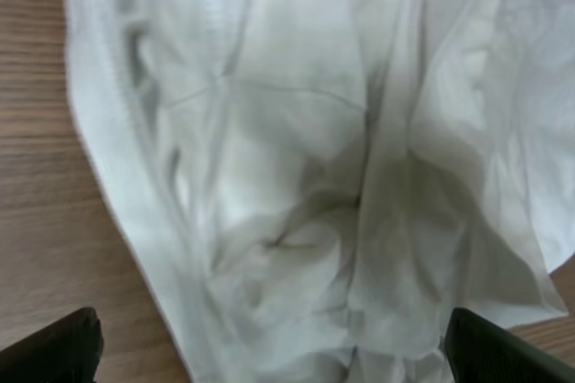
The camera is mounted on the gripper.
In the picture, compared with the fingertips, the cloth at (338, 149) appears higher.
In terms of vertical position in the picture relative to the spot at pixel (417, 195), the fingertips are further down.
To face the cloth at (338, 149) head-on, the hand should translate 3 cm right and 2 cm up.
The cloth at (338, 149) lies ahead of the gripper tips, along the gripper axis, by 8 cm.
